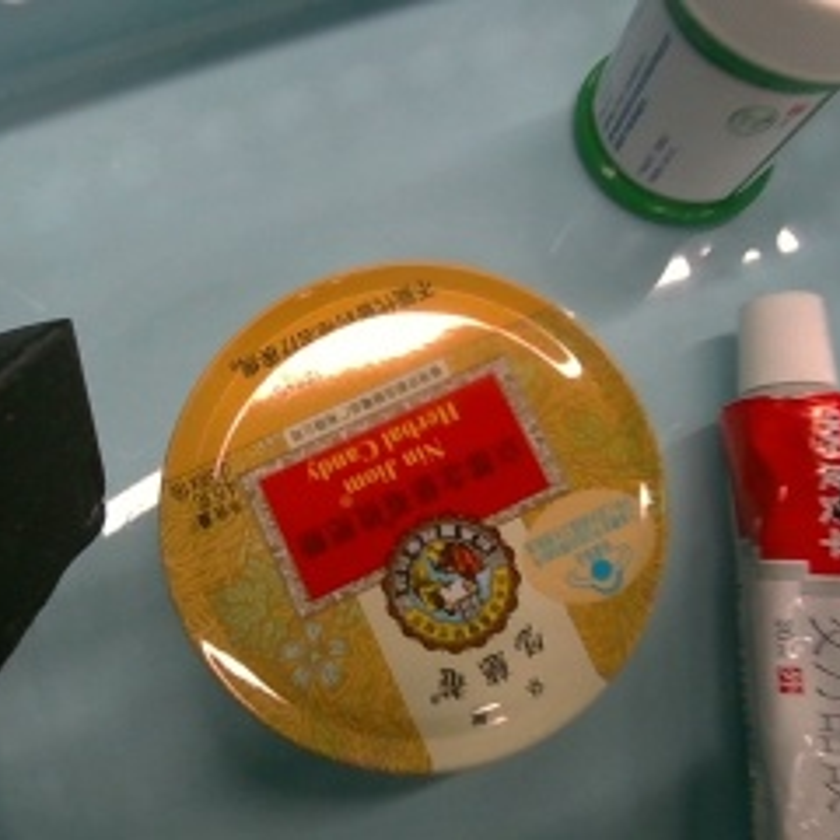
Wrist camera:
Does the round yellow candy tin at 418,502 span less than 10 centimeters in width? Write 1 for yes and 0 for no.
1
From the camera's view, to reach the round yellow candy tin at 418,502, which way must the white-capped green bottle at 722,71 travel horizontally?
left
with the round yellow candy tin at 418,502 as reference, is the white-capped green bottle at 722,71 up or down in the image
up
